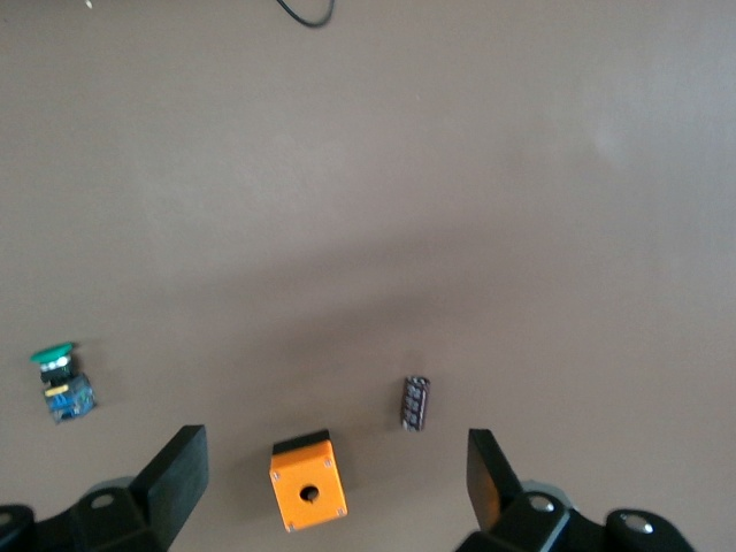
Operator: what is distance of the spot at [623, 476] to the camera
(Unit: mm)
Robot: The spot at [623, 476] sits about 646 mm away.
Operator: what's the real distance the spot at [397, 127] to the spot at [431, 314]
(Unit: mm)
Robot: Just about 229 mm.
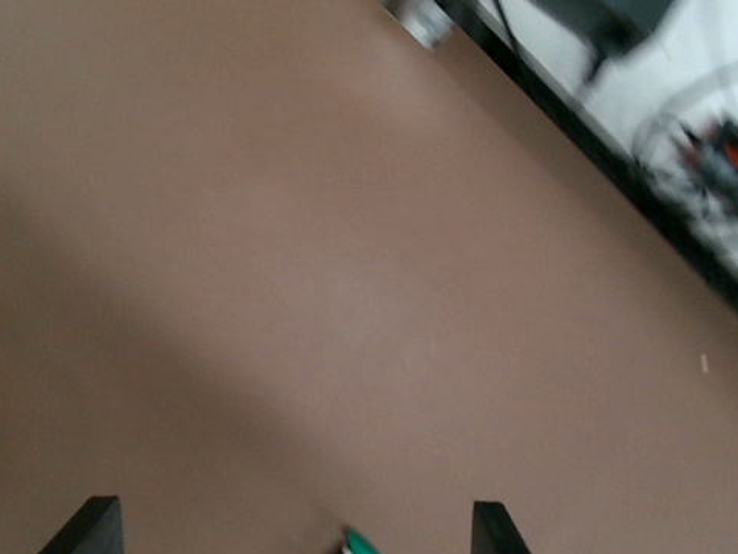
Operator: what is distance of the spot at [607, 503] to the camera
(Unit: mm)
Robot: The spot at [607, 503] sits about 550 mm away.
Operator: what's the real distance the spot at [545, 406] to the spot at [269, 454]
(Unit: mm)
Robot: Just about 252 mm.
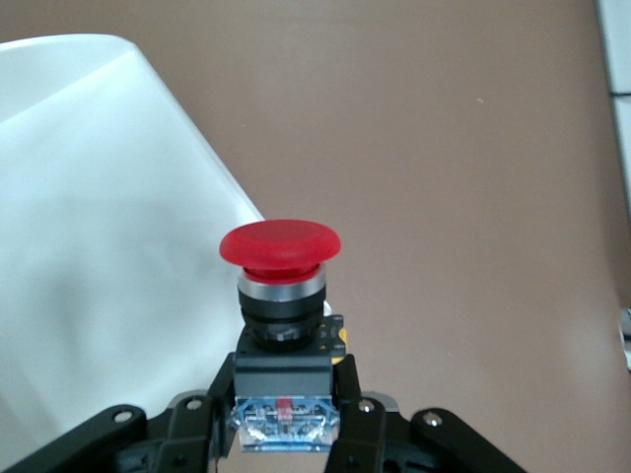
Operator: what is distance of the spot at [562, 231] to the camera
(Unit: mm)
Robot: The spot at [562, 231] sits about 485 mm away.
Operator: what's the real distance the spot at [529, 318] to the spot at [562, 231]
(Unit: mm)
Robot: Just about 122 mm.
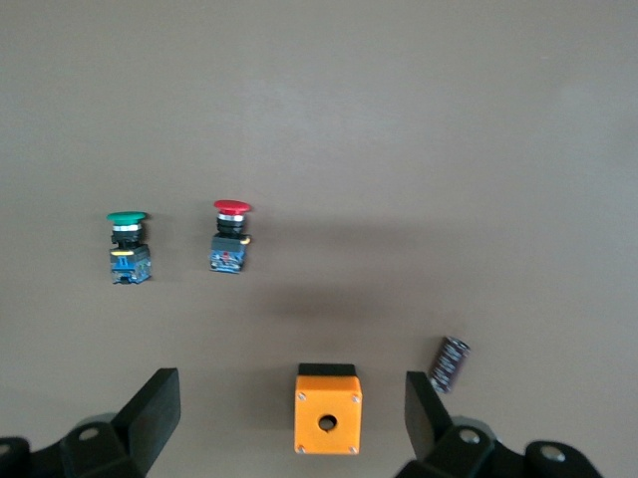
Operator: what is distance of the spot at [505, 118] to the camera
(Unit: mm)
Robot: The spot at [505, 118] sits about 431 mm away.
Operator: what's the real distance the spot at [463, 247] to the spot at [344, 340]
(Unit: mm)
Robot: Just about 182 mm.
